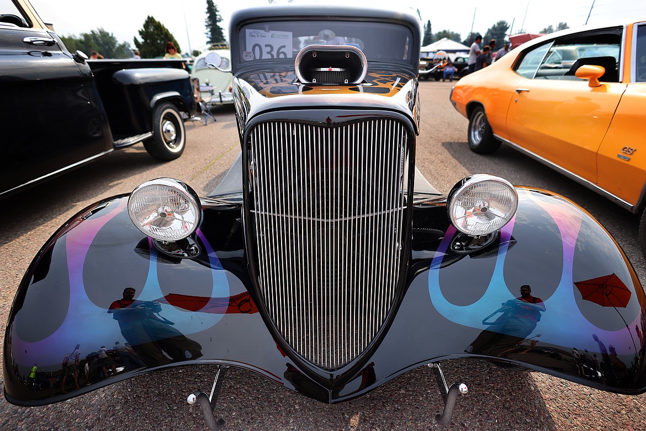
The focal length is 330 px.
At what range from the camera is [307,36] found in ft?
10.7

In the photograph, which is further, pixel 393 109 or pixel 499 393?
pixel 499 393

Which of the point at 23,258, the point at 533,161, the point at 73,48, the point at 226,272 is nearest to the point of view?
the point at 226,272

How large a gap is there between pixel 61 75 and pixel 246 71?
84.2 inches

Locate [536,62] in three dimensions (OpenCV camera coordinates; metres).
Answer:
(2.87, -2.05, 4.45)

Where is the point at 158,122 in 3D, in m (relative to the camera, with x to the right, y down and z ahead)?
(-2.56, -1.44, 5.16)

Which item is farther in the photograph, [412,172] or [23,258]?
[23,258]

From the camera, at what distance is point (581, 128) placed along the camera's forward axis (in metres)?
3.44

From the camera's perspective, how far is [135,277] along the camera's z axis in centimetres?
156

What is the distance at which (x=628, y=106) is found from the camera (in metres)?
2.94

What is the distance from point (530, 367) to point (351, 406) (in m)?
0.86

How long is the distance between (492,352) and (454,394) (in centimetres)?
27

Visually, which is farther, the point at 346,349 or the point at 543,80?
the point at 543,80

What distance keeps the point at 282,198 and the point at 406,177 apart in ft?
1.95

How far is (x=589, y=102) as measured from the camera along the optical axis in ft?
11.0

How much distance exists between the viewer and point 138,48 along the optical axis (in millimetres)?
33719

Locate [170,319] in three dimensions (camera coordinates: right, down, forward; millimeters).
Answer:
(-684, 464, 1489)

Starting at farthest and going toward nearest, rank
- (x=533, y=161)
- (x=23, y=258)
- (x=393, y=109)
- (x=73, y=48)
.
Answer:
(x=533, y=161) > (x=73, y=48) > (x=23, y=258) > (x=393, y=109)

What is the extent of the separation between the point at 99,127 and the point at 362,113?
401 centimetres

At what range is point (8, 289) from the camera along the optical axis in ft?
8.43

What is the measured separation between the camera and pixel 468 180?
1587 mm

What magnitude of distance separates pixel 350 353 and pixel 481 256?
80 cm

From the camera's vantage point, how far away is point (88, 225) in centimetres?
175
